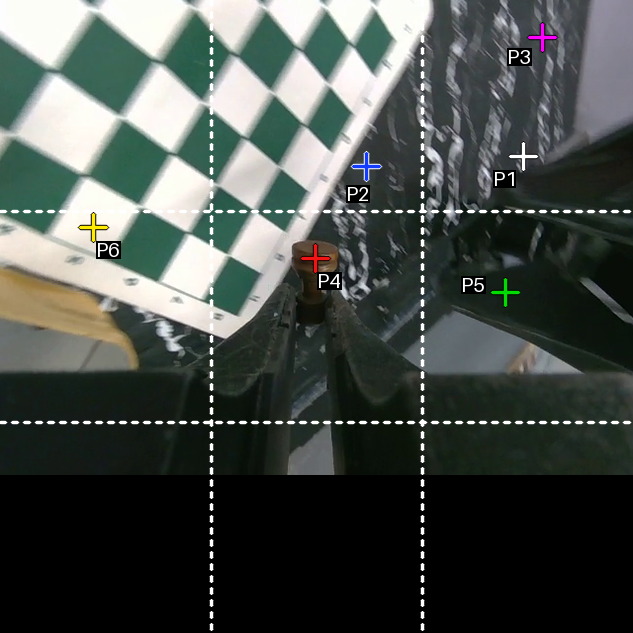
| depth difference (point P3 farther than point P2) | 15.1 centimeters |
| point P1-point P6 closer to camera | point P6 |
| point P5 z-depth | 19.4 centimeters |
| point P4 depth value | 15.1 centimeters |
